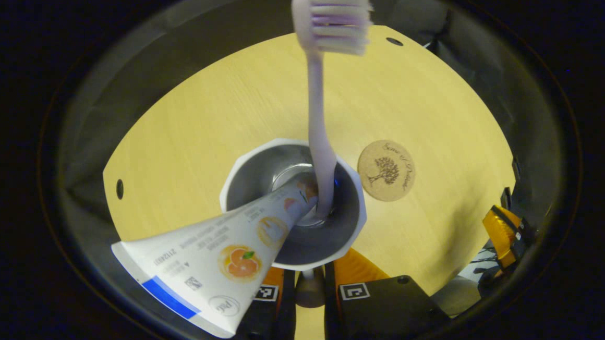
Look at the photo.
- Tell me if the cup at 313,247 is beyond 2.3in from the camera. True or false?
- true
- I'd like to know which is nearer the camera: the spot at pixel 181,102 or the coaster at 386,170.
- The coaster at 386,170, it seems.
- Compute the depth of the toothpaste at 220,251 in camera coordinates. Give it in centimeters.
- 4cm or so.
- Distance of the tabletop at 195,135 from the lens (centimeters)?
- The camera is 24cm from the tabletop at 195,135.
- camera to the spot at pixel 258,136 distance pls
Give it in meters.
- About 0.23m from the camera.
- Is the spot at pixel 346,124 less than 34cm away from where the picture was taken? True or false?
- true
